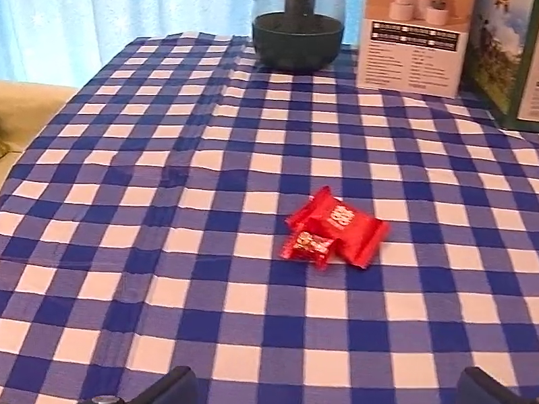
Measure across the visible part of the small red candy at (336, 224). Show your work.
Actual span ~ 6.5 cm
Opposite edges: (304, 205), (377, 248)
Span in pixels = sqrt((377 - 304)**2 + (248 - 205)**2) = 85 px
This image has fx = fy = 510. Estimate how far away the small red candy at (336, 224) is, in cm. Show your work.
Depth = focal length * actual span / span in pixels = 510 * 6.5 / 85 = 39.0 cm
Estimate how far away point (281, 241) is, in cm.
39.6
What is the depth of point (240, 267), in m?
0.37
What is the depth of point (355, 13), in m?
0.78
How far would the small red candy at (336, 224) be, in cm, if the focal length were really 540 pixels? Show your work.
Depth = focal length * actual span / span in pixels = 540 * 6.5 / 85 = 41.3 cm
